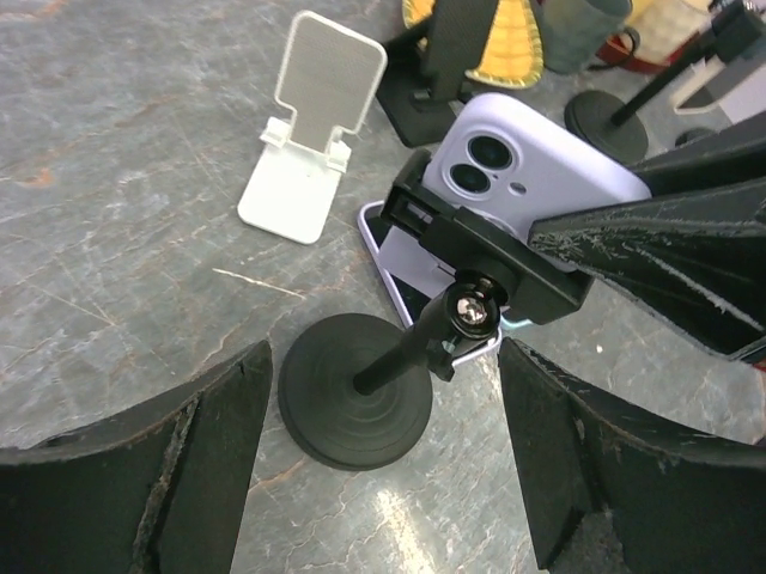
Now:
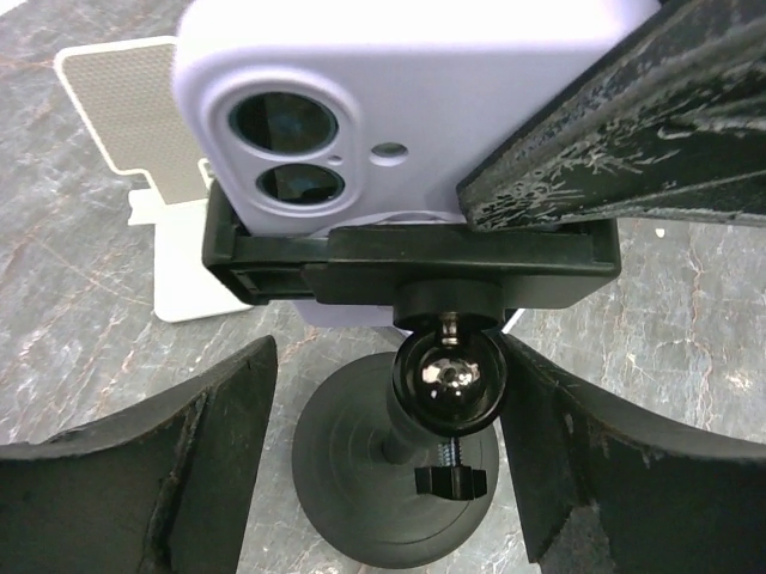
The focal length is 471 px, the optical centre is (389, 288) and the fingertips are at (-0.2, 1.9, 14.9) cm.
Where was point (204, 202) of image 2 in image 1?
[314, 153]
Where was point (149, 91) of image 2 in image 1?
[340, 65]
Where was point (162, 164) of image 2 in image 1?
[310, 113]
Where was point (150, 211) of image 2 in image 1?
[277, 137]
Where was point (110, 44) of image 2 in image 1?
[338, 25]
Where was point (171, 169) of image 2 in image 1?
[313, 119]
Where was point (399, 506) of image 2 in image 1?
[353, 422]
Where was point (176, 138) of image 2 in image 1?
[332, 102]
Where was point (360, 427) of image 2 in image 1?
[345, 358]
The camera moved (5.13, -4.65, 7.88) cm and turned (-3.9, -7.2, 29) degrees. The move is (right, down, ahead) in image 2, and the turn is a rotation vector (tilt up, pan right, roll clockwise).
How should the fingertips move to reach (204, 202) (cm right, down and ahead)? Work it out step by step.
Same point in image 1: (314, 153)
Lens distortion: small
With the camera's turn undone = (314, 153) rotated by (3.9, 7.2, -29) degrees = (307, 161)
Parallax in x = 307 - 204 = 103 px
Pixels from centre = 307 - 389 = -82 px
Depth = (focal length * move right - pixels from centre * move ahead) / parallax = (471 * 5.13 - (-82) * 7.88) / 103 = (2416.23 - (-646.16)) / 103 = 3062.39 / 103 = 29.7 cm
Right of the camera = (x - centre x) * depth / focal length = (204 - 389) * 29.7 / 471 = -11.7 cm
Down from the camera = (y - centre y) * depth / focal length = (202 - 288) * 29.7 / 471 = -5.4 cm
Offset = (right, down, depth) - fingertips = (-11.7, -5.4, 29.7) - (-0.2, 1.9, 14.9) = (-11.5, -7.3, 14.8) cm
Between the fingers? no
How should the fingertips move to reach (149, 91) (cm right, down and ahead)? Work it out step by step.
Same point in image 1: (340, 65)
Lens distortion: small
With the camera's turn undone = (340, 65) rotated by (3.9, 7.2, -29) degrees = (285, 69)
Parallax in x = 285 - 149 = 136 px
Pixels from centre = 285 - 389 = -104 px
Depth = (focal length * move right - pixels from centre * move ahead) / parallax = (471 * 5.13 - (-104) * 7.88) / 136 = (2416.23 - (-819.52)) / 136 = 3235.75 / 136 = 23.8 cm
Right of the camera ≈ -12.3 cm
Down from the camera ≈ -10.1 cm
Offset = (right, down, depth) - fingertips = (-12.3, -10.1, 23.8) - (-0.2, 1.9, 14.9) = (-12.1, -12.0, 8.9) cm
Between the fingers? no
